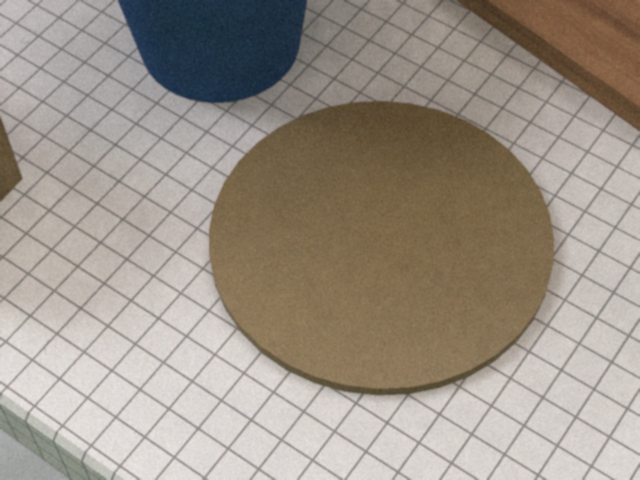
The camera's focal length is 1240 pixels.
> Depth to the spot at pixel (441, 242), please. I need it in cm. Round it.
35
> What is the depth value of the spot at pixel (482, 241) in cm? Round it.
35
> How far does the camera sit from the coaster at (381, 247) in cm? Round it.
35
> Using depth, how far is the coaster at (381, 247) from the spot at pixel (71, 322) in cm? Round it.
9
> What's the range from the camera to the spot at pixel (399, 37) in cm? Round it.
40
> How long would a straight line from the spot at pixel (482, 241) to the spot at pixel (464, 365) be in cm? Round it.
4
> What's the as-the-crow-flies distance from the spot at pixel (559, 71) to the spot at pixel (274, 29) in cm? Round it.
9
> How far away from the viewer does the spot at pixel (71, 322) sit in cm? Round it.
34
